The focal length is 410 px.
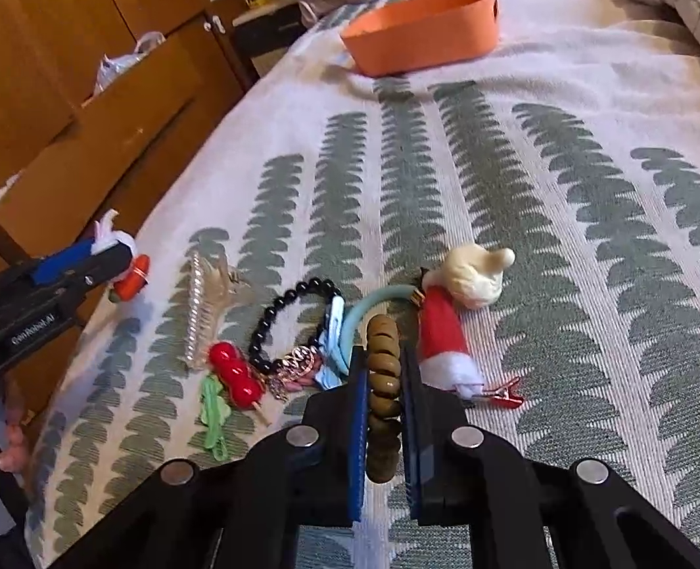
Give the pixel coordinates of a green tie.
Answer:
[215, 414]

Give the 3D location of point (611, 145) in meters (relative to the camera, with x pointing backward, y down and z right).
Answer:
(-0.231, -0.096, 0.183)

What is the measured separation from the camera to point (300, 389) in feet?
0.770

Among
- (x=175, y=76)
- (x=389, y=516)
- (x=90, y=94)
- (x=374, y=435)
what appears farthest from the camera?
(x=175, y=76)

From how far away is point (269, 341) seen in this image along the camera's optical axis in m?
0.269

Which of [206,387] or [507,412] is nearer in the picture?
[507,412]

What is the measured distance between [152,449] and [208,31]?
5.531 feet

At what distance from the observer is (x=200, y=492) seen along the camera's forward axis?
69mm

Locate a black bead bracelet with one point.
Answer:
[284,322]

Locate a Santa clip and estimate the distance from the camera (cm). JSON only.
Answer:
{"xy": [450, 318], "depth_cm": 19.1}

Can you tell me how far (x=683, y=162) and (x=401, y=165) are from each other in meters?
0.229

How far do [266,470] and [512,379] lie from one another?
14.0 centimetres

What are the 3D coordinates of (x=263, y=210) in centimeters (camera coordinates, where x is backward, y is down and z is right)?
(-35.9, -6.6, -7.9)

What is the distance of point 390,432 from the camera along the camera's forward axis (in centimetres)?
10.6

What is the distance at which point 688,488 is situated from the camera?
11.0 centimetres

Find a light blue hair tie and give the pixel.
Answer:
(370, 312)

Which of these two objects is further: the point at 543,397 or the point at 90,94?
the point at 90,94

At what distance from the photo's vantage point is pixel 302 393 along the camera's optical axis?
0.234m

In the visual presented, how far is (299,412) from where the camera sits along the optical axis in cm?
22.5

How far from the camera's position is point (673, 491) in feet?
0.372

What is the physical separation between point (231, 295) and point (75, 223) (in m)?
0.764

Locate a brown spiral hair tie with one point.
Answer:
(384, 381)
